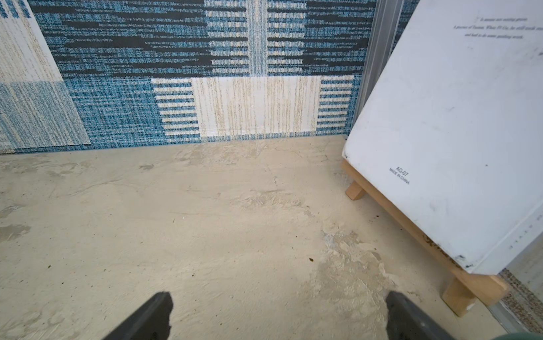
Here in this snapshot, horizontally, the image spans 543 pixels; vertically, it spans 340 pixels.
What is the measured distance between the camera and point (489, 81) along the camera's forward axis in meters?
0.158

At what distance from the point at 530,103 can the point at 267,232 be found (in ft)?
0.789

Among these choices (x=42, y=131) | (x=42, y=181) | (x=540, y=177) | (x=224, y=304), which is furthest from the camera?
(x=42, y=131)

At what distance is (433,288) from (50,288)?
14.59 inches

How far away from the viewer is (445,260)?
185 millimetres

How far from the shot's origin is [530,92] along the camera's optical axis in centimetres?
13.7

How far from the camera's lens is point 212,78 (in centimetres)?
44.0

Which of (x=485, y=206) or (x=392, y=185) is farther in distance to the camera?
(x=392, y=185)

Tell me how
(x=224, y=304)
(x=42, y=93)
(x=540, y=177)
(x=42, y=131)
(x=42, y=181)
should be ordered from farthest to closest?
(x=42, y=131) > (x=42, y=93) > (x=42, y=181) > (x=224, y=304) > (x=540, y=177)

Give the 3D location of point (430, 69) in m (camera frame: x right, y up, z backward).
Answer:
(0.143, 0.084, -0.199)

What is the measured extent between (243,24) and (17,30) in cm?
35.0

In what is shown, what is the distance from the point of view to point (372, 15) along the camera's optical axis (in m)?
0.423

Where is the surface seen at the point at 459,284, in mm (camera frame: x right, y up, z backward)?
(171, -96, -193)

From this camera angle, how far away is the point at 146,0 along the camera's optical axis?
0.373m

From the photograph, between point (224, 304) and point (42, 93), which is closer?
point (224, 304)

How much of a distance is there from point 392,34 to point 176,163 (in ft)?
1.421

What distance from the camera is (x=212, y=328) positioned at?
0.186 m

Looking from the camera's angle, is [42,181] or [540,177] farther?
[42,181]

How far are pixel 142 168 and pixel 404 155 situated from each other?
37.7cm

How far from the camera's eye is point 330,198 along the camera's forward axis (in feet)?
1.047

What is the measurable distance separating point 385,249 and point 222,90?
0.381m

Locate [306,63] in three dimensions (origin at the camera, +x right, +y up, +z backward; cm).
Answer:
(7.1, 19.5, -44.7)

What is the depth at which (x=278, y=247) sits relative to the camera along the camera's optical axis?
0.251 m
